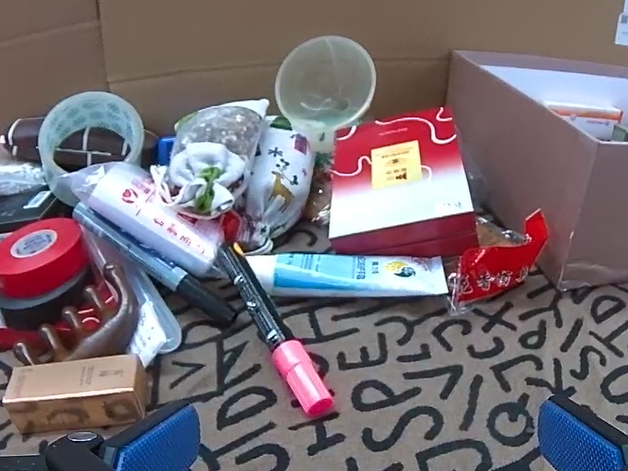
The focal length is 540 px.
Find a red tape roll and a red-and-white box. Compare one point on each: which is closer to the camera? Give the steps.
Red tape roll: pixel (43, 256), depth ≈ 30.7 cm
Red-and-white box: pixel (403, 197), depth ≈ 38.1 cm
Comparison: 30.7 < 38.1
Closer: red tape roll
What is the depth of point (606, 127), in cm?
59.4
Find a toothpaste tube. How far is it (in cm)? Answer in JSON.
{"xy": [286, 275], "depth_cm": 35.6}
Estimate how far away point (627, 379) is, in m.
0.31
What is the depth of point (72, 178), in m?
0.31
